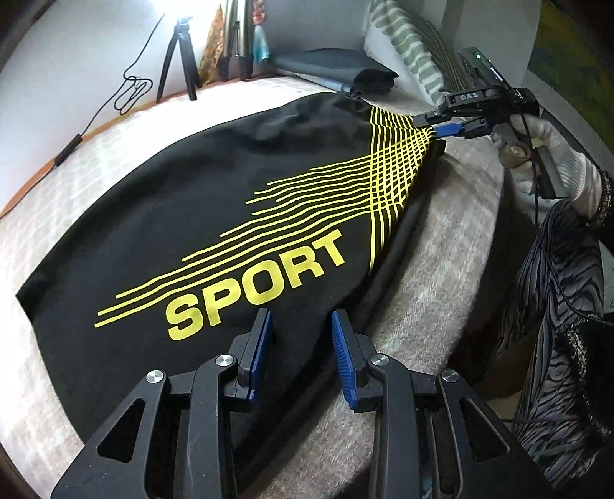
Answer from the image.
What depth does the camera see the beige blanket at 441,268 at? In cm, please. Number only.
16.3
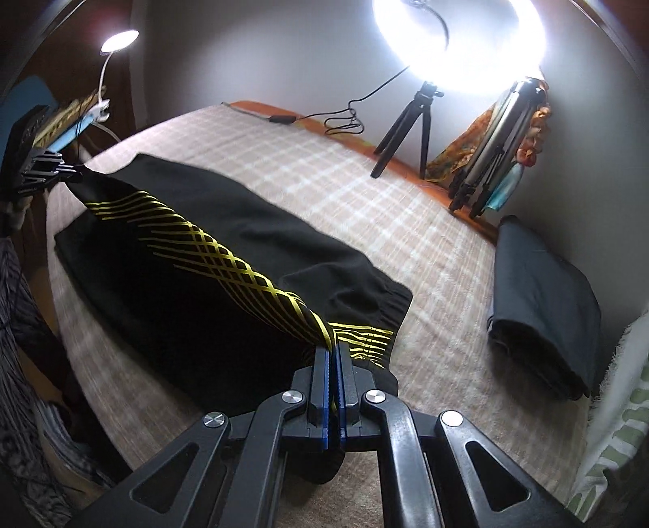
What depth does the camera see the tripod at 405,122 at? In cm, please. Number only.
34.5
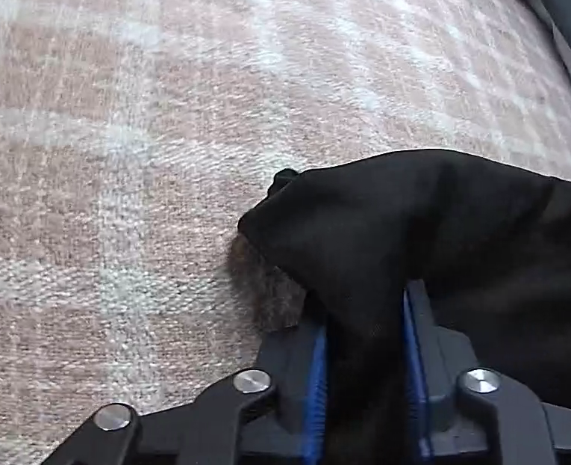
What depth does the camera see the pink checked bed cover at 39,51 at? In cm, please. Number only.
11.4
